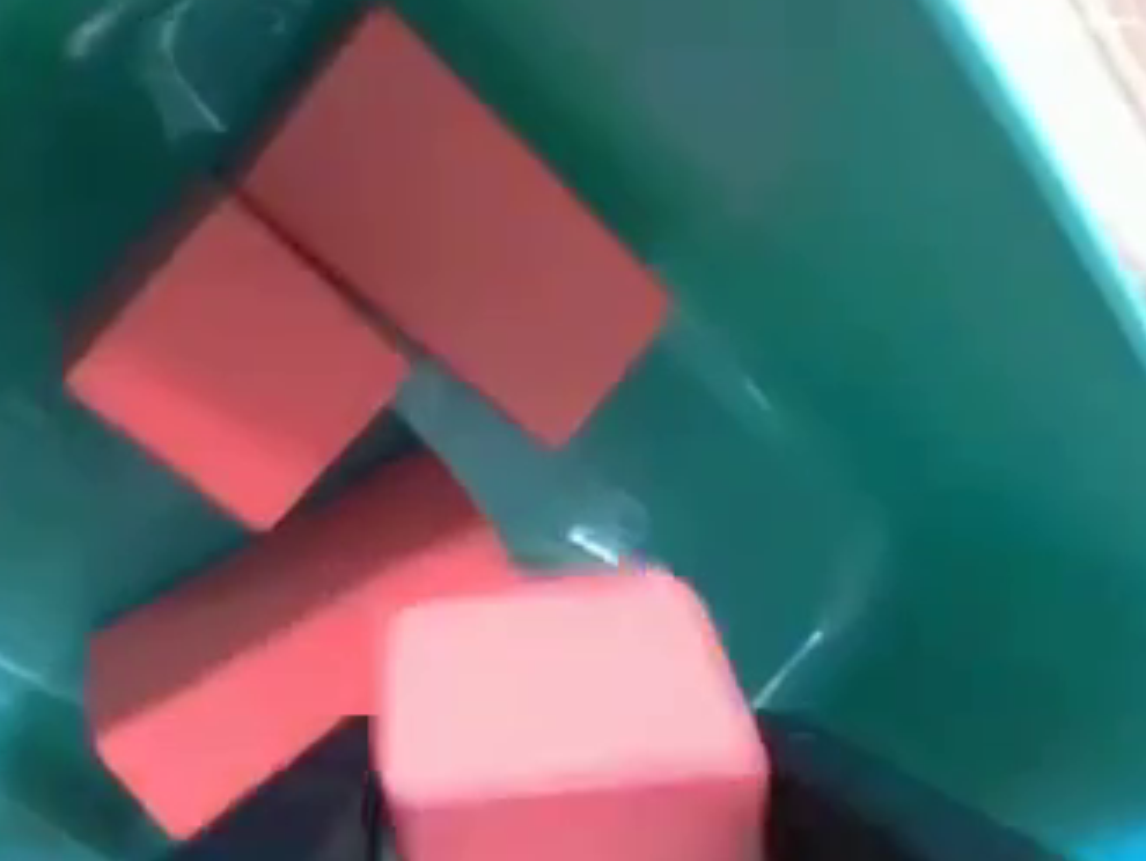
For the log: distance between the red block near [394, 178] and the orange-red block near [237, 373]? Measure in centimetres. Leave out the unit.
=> 3.0
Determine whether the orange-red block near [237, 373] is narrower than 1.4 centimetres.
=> no
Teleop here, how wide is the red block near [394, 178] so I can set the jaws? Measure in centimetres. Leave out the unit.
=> 2.7
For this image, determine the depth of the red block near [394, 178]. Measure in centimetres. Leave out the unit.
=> 13.6
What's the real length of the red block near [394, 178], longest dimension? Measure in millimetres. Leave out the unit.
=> 57
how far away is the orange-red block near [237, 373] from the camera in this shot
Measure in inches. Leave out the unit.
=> 5.3
